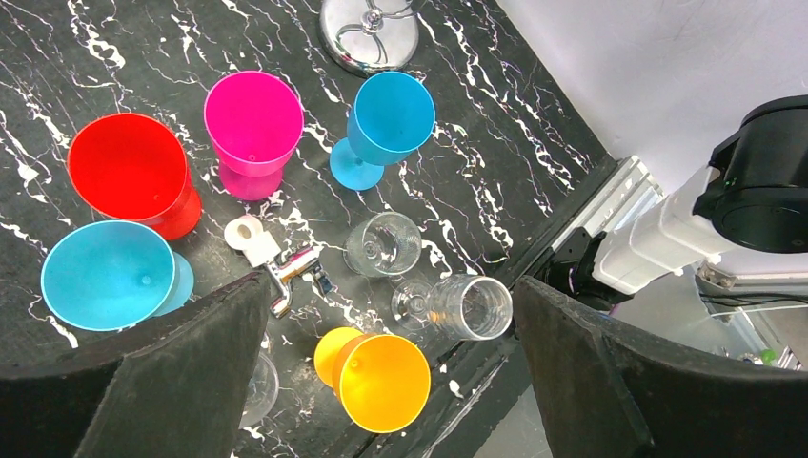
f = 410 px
Is the red cup @ 127,161 sitting left or right of the fingertips?
A. left B. right
Answer: A
I need to line up with the pink cup @ 253,110. How far sideways?
A. left by 0.14 m B. right by 0.14 m
Answer: A
What's the depth to the blue cup @ 391,118?
A. 0.84 m B. 0.46 m C. 1.53 m D. 0.25 m
Answer: B
